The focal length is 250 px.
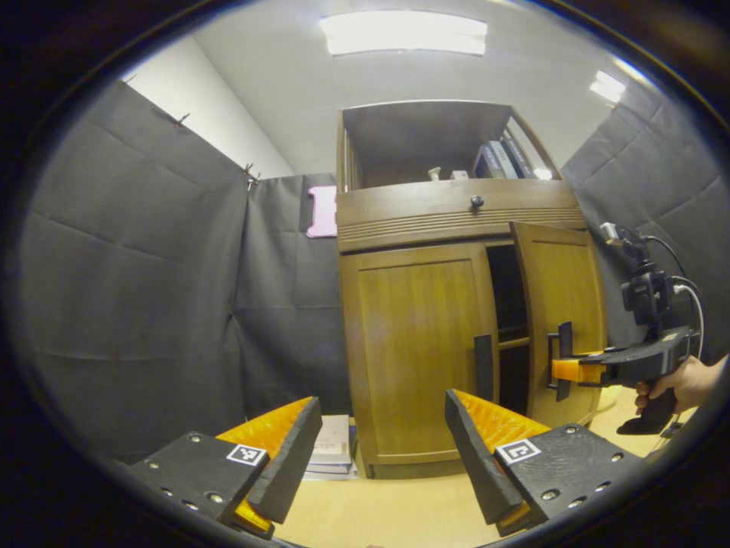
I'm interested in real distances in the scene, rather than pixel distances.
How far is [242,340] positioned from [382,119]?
119.2 centimetres

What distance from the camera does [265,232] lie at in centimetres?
116.4

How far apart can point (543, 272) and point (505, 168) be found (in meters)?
0.450

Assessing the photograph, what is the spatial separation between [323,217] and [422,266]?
87.7 centimetres

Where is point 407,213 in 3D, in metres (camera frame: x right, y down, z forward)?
(0.086, -0.139, 0.475)

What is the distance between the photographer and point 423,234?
1.496 feet

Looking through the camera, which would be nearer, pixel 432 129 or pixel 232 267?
pixel 432 129

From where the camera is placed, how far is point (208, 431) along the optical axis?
0.612 meters

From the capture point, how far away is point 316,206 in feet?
3.925

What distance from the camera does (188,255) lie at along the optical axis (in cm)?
81.9

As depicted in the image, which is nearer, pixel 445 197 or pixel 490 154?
pixel 445 197

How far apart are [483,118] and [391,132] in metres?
0.354

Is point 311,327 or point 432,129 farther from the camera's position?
point 311,327

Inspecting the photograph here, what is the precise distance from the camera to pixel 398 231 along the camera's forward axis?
46.5 centimetres

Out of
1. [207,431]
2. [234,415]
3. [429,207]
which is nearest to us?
[429,207]

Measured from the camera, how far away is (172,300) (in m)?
0.705

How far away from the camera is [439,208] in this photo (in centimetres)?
46.6

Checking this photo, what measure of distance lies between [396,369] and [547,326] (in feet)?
0.925

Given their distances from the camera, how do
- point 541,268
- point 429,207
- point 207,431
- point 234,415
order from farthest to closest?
1. point 234,415
2. point 207,431
3. point 429,207
4. point 541,268

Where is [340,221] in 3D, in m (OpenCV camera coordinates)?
(-0.052, -0.124, 0.493)

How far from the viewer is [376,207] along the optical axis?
0.492 m

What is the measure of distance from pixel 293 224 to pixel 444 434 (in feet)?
3.848

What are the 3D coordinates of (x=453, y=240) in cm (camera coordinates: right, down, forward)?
(17.4, -7.5, 45.3)
